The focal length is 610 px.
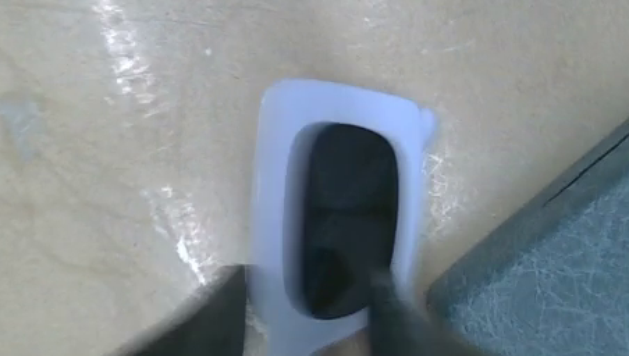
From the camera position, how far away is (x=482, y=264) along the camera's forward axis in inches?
5.90

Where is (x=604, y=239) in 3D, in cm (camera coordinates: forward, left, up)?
(14.0, -6.8, -1.5)

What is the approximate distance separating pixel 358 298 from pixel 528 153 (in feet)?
0.211

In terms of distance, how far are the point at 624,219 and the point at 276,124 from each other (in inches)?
3.69

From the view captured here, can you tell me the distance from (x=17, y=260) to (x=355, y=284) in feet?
0.338

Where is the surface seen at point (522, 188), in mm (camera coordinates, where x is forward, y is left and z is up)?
(174, -60, -3)

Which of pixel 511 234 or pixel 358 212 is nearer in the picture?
pixel 511 234

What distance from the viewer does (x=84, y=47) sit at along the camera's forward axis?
0.176 m

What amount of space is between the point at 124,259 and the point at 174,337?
3.62 inches

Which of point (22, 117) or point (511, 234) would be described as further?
point (22, 117)

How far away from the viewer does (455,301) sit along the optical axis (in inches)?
5.75

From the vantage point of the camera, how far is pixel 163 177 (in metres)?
0.178

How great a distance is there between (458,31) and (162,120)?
8.9 centimetres

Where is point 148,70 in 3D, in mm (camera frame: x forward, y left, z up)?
(176, 48, 31)

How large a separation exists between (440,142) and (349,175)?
28mm

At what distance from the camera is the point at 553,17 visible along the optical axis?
0.171m

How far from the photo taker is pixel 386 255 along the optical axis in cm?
17.4

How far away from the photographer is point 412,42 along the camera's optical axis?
0.566ft

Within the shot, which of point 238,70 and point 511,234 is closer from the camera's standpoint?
point 511,234

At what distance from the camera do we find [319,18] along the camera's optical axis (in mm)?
173

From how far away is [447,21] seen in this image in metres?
0.172
